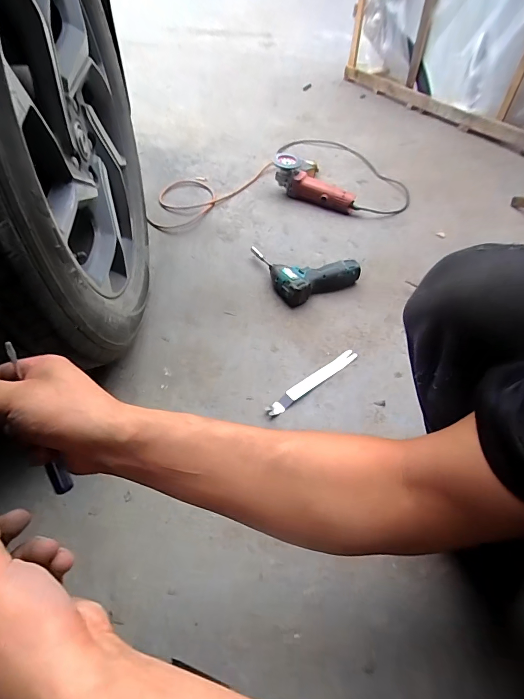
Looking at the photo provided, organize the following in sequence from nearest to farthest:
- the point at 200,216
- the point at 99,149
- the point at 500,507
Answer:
1. the point at 500,507
2. the point at 99,149
3. the point at 200,216

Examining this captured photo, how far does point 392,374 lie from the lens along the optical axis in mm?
743

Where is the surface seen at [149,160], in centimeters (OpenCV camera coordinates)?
(-38.8, -65.0, 125.6)

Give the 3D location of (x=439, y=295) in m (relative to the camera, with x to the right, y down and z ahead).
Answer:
(0.130, -0.040, 0.269)

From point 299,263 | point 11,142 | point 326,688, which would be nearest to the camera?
point 11,142

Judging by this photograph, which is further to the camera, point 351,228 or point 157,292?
point 351,228

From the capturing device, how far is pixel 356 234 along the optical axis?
3.452 feet

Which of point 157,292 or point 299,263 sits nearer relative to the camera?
point 157,292

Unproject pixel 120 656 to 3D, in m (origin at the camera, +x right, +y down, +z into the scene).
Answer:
(-0.075, 0.164, 0.196)

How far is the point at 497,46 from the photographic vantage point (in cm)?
137.3

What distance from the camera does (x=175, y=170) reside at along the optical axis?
4.130 ft

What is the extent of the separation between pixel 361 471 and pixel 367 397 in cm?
45.2

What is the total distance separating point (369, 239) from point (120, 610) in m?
1.00

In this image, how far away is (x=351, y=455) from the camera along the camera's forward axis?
27.7 centimetres

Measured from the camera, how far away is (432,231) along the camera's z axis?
1112mm

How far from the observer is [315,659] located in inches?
18.19

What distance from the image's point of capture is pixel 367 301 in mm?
882

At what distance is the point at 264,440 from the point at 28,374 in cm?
17.9

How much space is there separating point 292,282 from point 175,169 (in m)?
0.73

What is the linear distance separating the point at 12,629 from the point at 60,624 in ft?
0.07

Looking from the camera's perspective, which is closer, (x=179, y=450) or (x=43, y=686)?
(x=43, y=686)

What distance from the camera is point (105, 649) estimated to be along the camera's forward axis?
195 mm

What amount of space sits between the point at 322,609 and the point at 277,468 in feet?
1.16
